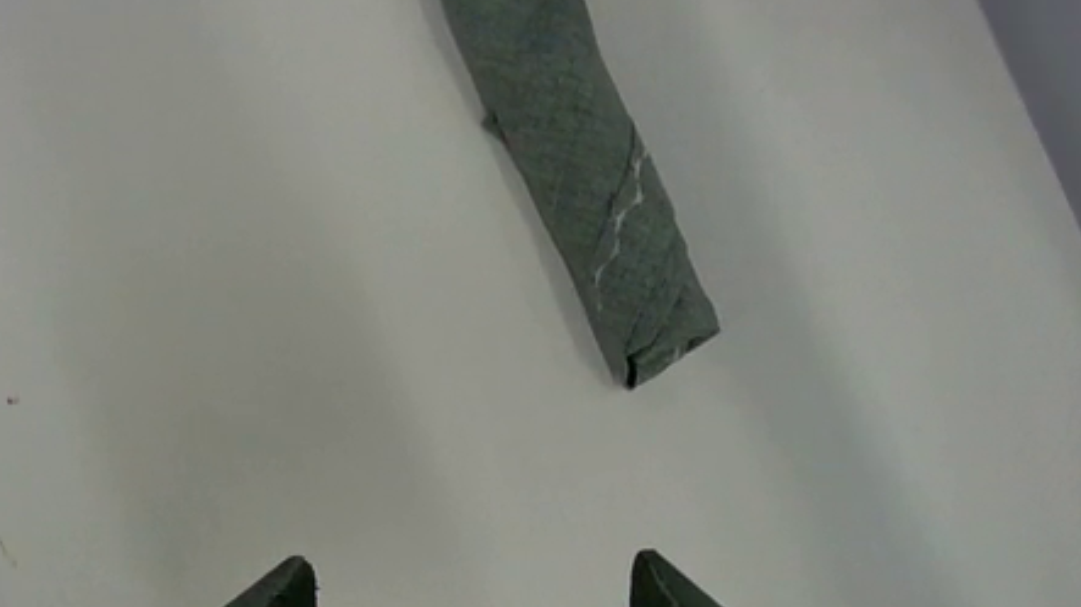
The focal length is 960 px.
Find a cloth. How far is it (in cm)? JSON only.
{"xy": [513, 3], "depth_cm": 36.5}
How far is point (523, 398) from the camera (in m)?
0.369
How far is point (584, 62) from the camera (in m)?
0.369
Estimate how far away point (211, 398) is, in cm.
31.9
